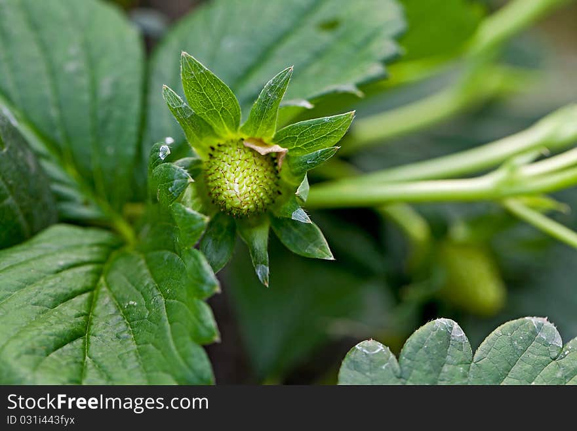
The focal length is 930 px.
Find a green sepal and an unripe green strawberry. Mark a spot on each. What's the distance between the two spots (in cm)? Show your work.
Green sepal: at (210, 96), depth ≈ 12.5 cm
Unripe green strawberry: at (240, 178), depth ≈ 12.7 cm
Difference in the image plane ≈ 1.2 cm
Depth difference = 12.7 - 12.5 = 0.2 cm
Distance = √(difference in the image plane² + depth difference²) = √(1.2² + 0.2²) = 1.2 cm
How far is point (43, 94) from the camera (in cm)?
16.1
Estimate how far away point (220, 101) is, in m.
0.126
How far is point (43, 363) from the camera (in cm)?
11.6
